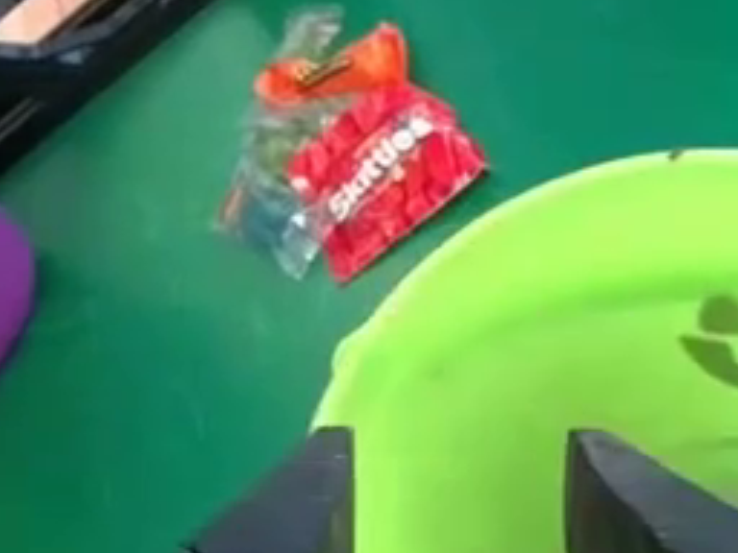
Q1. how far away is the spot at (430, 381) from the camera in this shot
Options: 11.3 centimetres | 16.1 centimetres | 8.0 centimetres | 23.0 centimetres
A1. 23.0 centimetres

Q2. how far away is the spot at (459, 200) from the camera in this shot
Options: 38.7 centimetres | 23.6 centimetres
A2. 38.7 centimetres

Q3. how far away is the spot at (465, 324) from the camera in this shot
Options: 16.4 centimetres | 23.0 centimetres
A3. 23.0 centimetres

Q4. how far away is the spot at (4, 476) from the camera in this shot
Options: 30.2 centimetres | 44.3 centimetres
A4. 44.3 centimetres

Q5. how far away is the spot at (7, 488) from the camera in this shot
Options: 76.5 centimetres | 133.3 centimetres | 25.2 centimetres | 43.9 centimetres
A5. 43.9 centimetres

